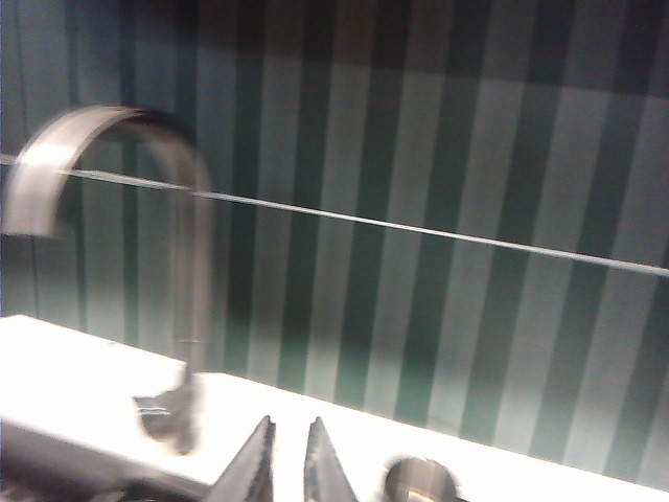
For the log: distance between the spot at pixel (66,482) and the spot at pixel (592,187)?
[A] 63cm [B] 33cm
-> A
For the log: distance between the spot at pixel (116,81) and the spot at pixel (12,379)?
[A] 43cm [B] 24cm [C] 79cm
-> A
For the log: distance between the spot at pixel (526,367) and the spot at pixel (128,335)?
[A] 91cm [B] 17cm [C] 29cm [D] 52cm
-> D
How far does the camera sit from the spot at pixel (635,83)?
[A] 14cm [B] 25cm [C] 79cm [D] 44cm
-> D
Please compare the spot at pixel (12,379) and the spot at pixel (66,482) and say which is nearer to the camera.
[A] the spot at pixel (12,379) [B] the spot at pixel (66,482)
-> B
